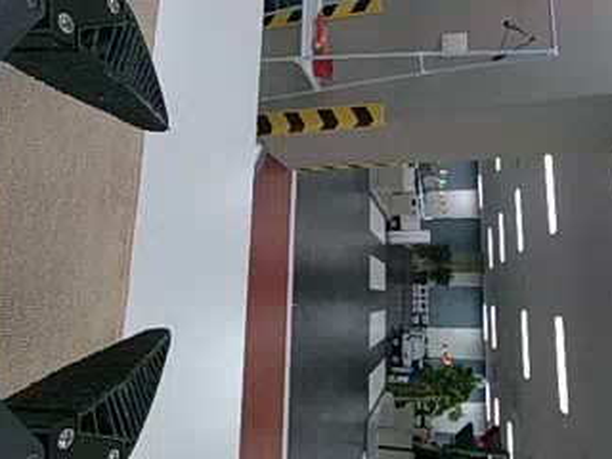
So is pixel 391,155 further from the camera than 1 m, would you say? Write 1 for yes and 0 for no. 1
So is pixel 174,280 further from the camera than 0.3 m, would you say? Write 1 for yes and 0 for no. 1
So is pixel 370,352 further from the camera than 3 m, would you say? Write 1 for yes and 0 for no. 1
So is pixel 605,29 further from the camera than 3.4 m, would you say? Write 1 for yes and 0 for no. 0
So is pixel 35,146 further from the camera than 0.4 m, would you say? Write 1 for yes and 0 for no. 0
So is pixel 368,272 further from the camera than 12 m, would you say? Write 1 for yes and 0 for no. 0
